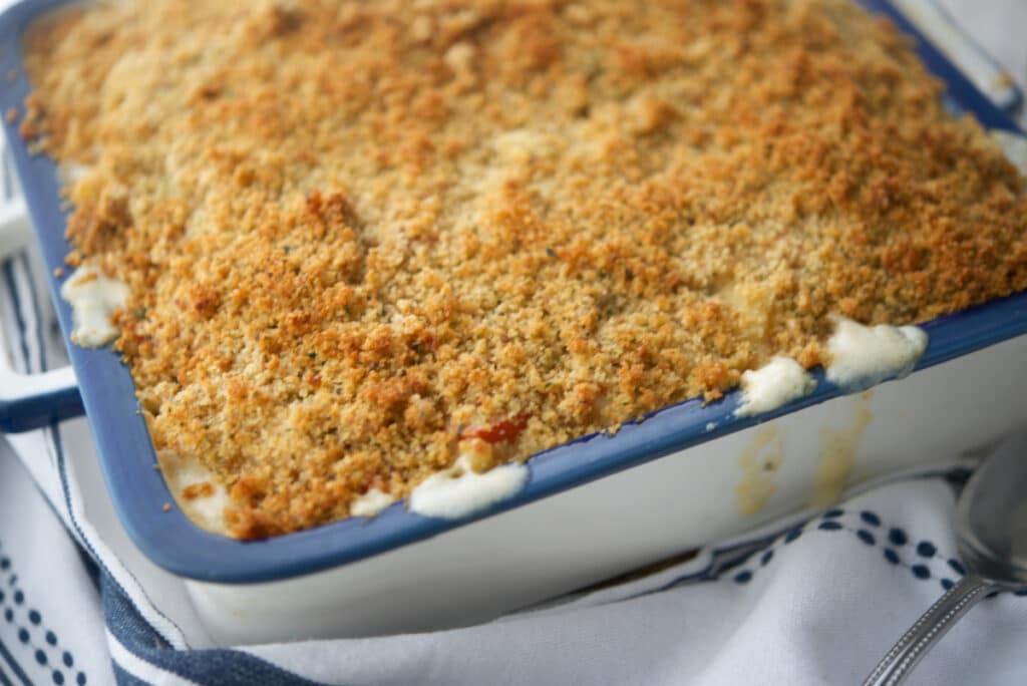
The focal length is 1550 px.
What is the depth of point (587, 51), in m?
0.475
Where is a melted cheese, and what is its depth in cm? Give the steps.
Position in the image: (92, 306)
Edge pixels: (91, 267), (94, 347)
Size in pixels = √((94 − 91)² + (347 − 267)²) = 80 px
Physical size ≈ 2.1 cm
Depth = focal length × physical size / size in pixels = 1550 × 2.1 / 80 = 40.7 cm
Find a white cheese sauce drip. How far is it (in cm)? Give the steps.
Position in the image: (466, 489)
Edge pixels: (409, 503), (527, 475)
Size in pixels = √((527 − 409)² + (503 − 475)²) = 121 px
Physical size ≈ 2.9 cm
Depth = focal length × physical size / size in pixels = 1550 × 2.9 / 121 = 37.1 cm
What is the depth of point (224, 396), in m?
0.390
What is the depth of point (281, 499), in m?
0.372
